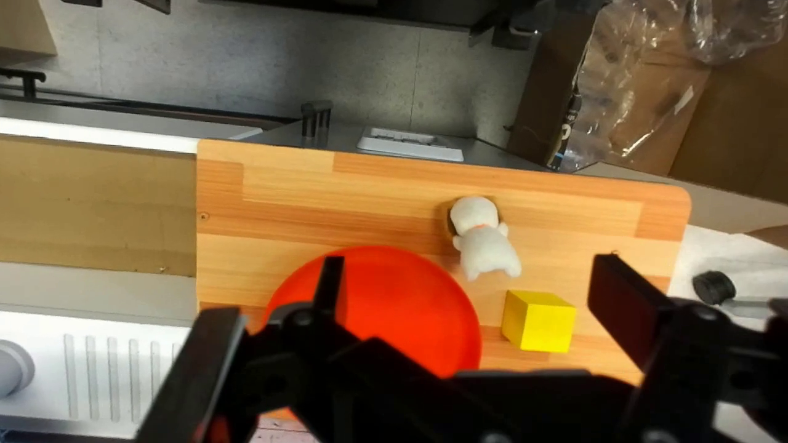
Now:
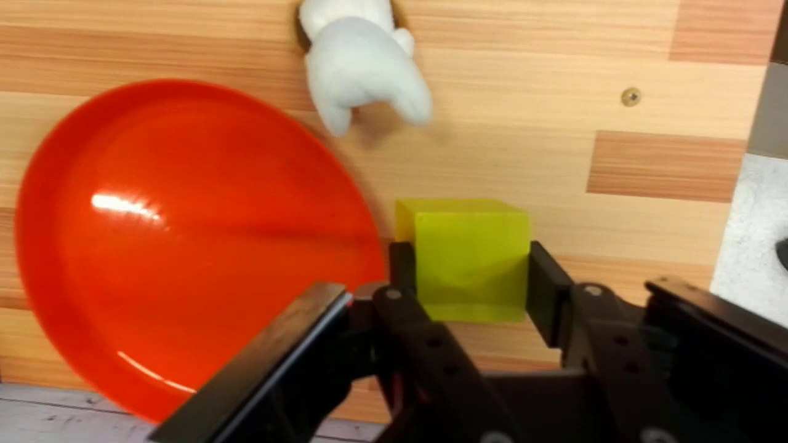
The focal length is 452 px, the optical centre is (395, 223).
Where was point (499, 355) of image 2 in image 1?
hidden
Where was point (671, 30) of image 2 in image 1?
[636, 223]
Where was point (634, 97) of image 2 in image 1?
[616, 254]
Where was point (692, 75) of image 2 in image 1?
[645, 245]
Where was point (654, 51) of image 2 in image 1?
[627, 233]
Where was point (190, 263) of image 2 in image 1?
hidden
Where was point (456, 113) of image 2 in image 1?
[521, 259]
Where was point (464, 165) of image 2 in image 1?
[523, 286]
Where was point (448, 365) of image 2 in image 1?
on the gripper
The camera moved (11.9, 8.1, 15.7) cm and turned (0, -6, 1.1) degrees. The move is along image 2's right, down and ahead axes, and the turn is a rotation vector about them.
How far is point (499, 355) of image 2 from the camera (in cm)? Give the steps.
Match in image 1: hidden, so can't triangulate
Estimated depth ≈ 24.7 cm
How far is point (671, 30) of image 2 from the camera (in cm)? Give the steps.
Match in image 1: (636, 223)
Lens distortion: small
Without the rotation = (636, 223) rotated by (0, 6, -1.1) degrees = (701, 218)
Disparity in y = 218 - 30 = 188 px
Pixels from centre = 218 - 223 = -5 px
Depth = (focal length × move down - pixels from centre × move ahead) / disparity = (452 × 8.1 - (-5) × 15.7) / 188 = (3661.2 - (-78.5)) / 188 = 3739.7 / 188 = 19.9 cm
